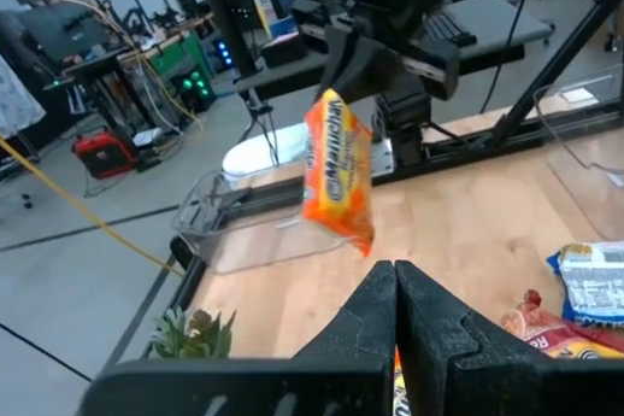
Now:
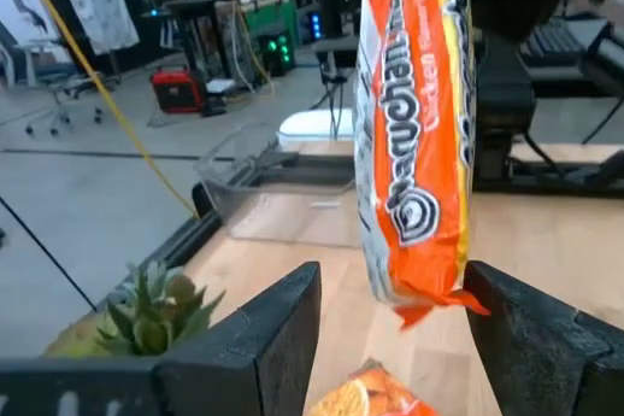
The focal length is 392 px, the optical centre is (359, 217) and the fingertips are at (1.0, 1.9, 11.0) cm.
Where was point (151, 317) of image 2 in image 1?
[189, 345]
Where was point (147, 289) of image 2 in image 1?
[176, 328]
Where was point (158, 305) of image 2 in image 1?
[187, 337]
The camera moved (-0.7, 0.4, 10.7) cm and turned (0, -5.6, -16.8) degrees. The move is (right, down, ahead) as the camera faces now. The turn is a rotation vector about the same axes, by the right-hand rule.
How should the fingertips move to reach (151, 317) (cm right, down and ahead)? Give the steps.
In image 1: (189, 345)
Lens distortion: small
With the camera's turn undone = (189, 345) rotated by (0, 5.6, 16.8) degrees = (204, 293)
Parallax in x = 204 - 151 = 53 px
Pixels from centre = 204 - 359 = -155 px
Depth = (focal length * move right - pixels from centre * move ahead) / parallax = (392 * (-0.7) - (-155) * 10.7) / 53 = (-274.4 - (-1658.5)) / 53 = 1384.1 / 53 = 26.1 cm
Right of the camera ~ -14.0 cm
Down from the camera ~ 6.8 cm
From the fingertips = (right, down, depth) - fingertips = (-14.0, 6.8, 26.1) - (1.0, 1.9, 11.0) = (-15.0, 4.9, 15.1) cm
Is that point where the fingertips would close? no
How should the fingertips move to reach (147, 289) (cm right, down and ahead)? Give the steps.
In image 1: (176, 328)
Lens distortion: small
With the camera's turn undone = (176, 328) rotated by (0, 5.6, 16.8) degrees = (197, 274)
Parallax in x = 197 - 147 = 50 px
Pixels from centre = 197 - 359 = -162 px
Depth = (focal length * move right - pixels from centre * move ahead) / parallax = (392 * (-0.7) - (-162) * 10.7) / 50 = (-274.4 - (-1733.4)) / 50 = 1459 / 50 = 29.2 cm
Right of the camera ~ -16.0 cm
Down from the camera ~ 5.5 cm
From the fingertips = (right, down, depth) - fingertips = (-16.0, 5.5, 29.2) - (1.0, 1.9, 11.0) = (-17.0, 3.6, 18.2) cm
Is that point where the fingertips would close? no
